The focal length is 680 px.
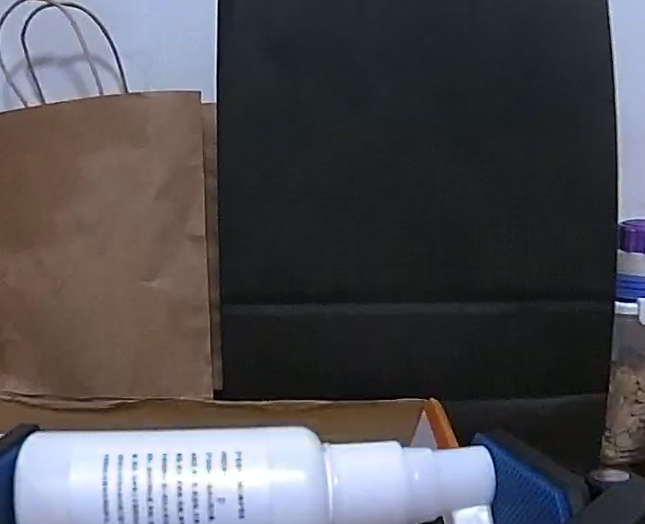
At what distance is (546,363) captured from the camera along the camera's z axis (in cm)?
42.2

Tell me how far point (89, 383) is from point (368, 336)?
0.21 metres

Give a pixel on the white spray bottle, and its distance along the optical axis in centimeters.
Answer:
[169, 492], 10.8 centimeters

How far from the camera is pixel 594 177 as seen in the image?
0.40 m

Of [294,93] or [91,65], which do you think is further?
[91,65]

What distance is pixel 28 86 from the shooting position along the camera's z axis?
513 millimetres

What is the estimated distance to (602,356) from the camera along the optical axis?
1.377 feet

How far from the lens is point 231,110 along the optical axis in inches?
16.15

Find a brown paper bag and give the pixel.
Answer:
(86, 244)

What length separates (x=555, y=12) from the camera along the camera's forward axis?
39.4 centimetres

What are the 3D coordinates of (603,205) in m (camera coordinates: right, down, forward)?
(0.178, -0.036, 0.406)

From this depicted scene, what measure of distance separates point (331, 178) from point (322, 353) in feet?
0.35

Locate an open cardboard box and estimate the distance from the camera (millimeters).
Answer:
(187, 409), 415 millimeters

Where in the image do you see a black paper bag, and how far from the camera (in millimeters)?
(417,179), 412 millimeters

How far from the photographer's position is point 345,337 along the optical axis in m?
0.42

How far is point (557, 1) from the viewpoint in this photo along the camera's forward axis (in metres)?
0.39

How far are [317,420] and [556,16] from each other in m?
0.29

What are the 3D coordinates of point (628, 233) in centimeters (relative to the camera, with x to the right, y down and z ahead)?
(20.8, -2.0, 43.1)

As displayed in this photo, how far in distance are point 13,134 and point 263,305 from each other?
0.778ft

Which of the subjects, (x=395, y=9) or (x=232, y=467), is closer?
(x=232, y=467)

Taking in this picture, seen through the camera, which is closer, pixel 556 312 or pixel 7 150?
pixel 556 312
